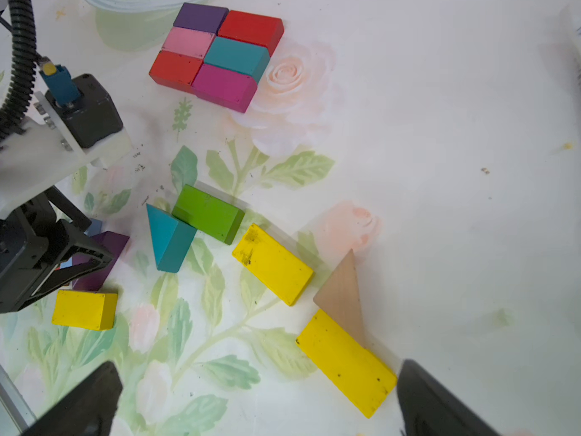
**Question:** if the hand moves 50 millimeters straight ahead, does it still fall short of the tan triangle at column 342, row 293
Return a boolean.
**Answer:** true

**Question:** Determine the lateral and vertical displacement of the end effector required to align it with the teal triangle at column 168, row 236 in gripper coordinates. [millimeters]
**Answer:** 74 millimeters left, 33 millimeters down

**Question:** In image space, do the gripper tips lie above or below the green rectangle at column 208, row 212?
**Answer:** below

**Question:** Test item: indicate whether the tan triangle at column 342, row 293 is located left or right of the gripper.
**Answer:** right

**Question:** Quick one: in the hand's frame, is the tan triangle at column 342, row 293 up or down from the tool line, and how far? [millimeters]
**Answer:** 36 millimeters down

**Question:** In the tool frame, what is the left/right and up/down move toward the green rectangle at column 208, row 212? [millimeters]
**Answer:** 43 millimeters left, 21 millimeters down

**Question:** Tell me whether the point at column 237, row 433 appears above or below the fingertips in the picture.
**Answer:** below

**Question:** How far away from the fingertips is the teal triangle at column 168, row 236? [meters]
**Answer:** 0.157 meters

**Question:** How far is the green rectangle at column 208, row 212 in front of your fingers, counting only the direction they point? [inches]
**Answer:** 6.0 inches

